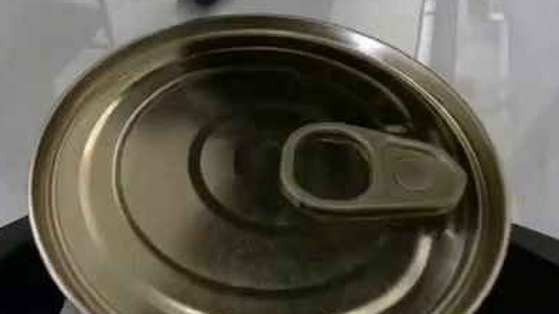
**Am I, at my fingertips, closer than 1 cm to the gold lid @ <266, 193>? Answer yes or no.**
no

